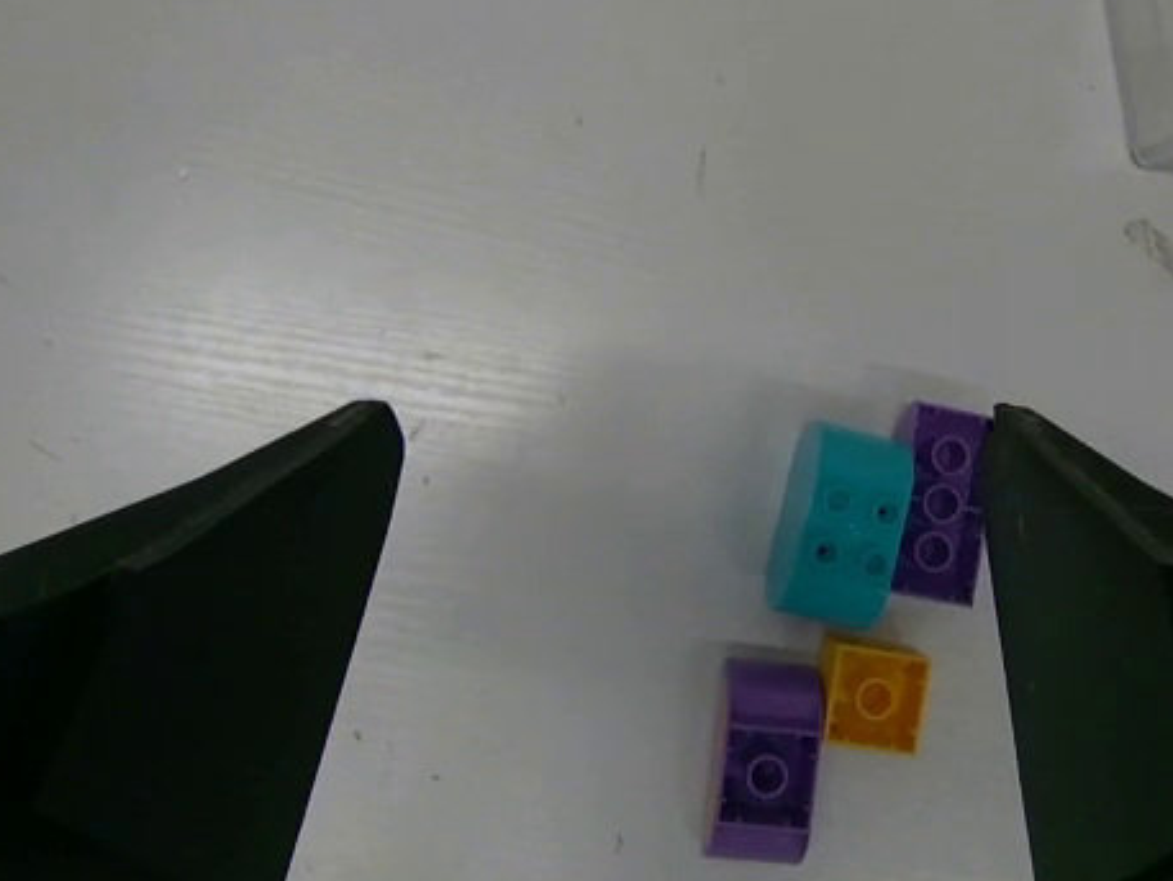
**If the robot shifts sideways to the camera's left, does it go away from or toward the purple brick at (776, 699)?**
away from

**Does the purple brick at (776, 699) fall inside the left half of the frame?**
no

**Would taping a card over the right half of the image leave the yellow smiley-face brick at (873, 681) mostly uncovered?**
no

